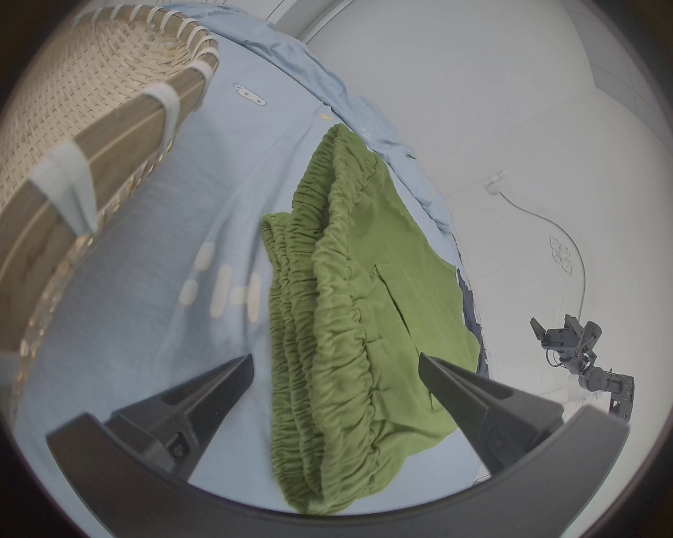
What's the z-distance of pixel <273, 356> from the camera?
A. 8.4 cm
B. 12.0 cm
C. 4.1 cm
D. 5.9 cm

A

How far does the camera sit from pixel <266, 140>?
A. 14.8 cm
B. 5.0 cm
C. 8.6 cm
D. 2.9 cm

A

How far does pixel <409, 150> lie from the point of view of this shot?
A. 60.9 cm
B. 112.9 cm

A

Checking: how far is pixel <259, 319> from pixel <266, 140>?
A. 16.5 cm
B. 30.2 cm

A

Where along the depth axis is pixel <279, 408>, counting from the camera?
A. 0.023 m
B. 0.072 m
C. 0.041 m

B

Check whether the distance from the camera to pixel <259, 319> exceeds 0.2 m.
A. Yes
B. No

B

